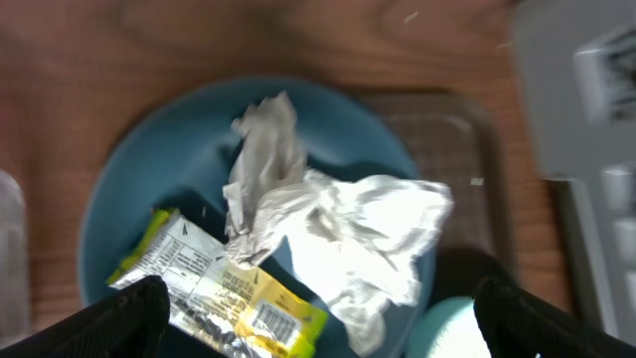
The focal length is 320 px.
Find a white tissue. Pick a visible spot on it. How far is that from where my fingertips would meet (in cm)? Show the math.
Where the fingertips would meet: at (317, 294), depth ≈ 9.5 cm
White tissue: at (359, 227), depth ≈ 20.7 cm
Ahead = object depth - fingertip depth = 20.7 - 9.5 = 11.2 cm
Right of the fingertips ≈ 2.6 cm
Down from the fingertips ≈ -0.3 cm
Distance = sqrt(ahead^2 + right^2 + down^2) = sqrt(11.2^2 + 2.6^2 + (-0.3)^2) = 11.5 cm
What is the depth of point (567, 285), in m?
0.294
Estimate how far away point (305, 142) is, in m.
0.234
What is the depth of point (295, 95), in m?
0.203
